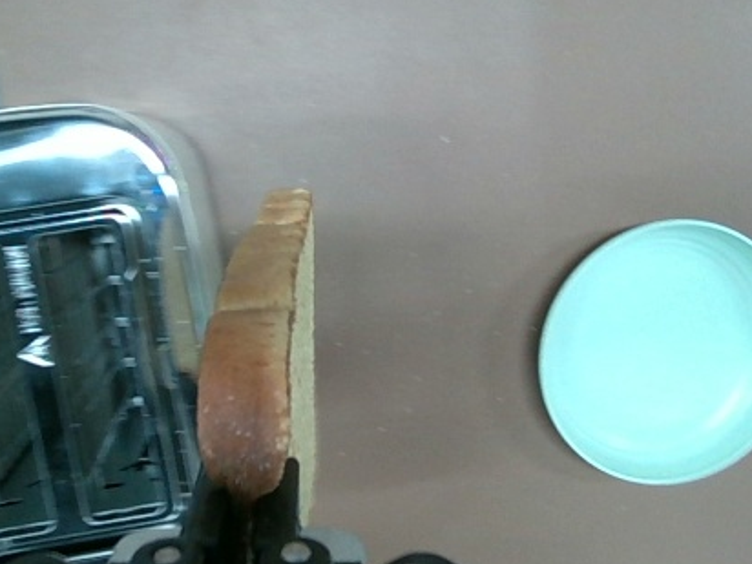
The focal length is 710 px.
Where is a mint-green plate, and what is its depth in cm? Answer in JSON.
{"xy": [670, 358], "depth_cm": 53.2}
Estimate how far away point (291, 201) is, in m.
0.24
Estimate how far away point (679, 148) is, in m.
0.52
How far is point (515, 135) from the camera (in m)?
0.51
